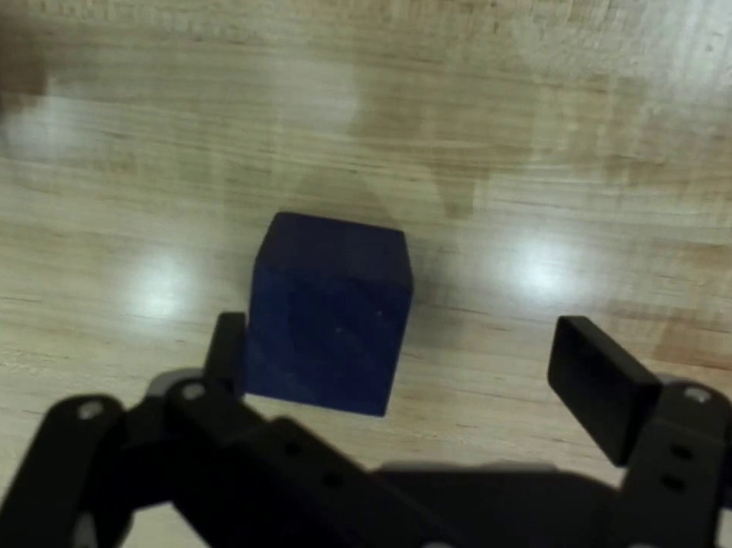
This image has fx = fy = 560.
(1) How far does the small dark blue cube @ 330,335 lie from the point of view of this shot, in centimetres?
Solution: 17.5 cm or so.
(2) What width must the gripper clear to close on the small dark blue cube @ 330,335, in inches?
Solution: roughly 1.9 in
